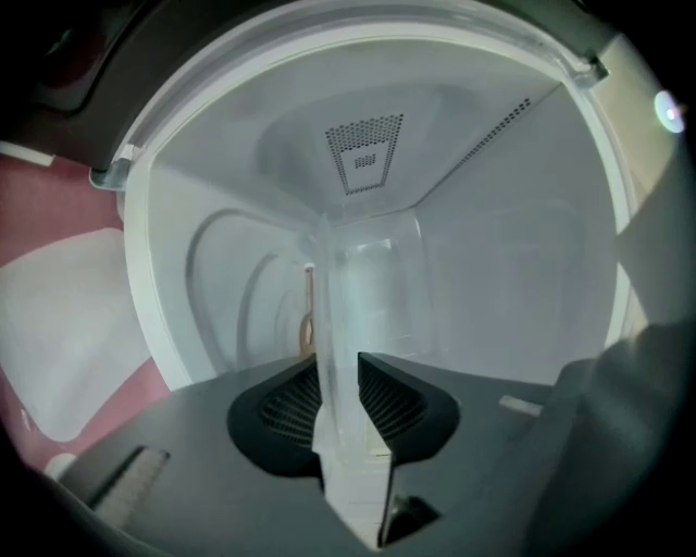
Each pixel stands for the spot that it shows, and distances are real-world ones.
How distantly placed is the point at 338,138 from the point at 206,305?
0.419 feet

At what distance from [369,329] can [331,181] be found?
245 millimetres

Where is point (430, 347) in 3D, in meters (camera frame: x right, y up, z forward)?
(0.160, -0.131, 0.274)

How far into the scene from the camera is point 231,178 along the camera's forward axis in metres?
0.069

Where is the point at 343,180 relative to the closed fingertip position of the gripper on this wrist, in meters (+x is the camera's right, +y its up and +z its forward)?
(-0.009, 0.156, 0.049)

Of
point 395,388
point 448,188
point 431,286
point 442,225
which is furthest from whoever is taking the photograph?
point 431,286

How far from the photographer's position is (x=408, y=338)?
282 millimetres

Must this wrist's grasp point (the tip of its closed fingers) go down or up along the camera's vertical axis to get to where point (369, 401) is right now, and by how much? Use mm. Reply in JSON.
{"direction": "down", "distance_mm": 26}

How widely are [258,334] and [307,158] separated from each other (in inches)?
4.89

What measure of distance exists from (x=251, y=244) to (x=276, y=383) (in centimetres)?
8.6

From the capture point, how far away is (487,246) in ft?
0.382

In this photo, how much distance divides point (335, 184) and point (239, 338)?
16.3 centimetres

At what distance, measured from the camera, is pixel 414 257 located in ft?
0.870

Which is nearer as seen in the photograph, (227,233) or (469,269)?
(227,233)

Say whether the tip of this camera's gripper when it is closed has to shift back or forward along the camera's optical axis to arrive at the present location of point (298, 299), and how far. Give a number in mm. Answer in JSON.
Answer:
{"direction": "forward", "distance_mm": 52}

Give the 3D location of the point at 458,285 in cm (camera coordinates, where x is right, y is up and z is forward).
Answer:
(14.0, -1.0, 17.8)

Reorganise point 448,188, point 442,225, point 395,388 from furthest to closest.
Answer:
point 442,225
point 448,188
point 395,388

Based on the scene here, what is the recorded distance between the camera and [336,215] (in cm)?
24.4

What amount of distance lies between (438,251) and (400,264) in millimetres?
73

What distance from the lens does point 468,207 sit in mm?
128

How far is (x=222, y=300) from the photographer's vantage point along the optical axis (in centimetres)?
7.2

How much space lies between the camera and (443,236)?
19.2 centimetres

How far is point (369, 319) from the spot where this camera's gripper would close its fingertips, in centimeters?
18.7

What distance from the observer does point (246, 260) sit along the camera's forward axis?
0.095 m

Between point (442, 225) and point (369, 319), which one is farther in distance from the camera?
point (369, 319)

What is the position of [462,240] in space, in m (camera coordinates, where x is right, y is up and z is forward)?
(0.127, 0.039, 0.153)
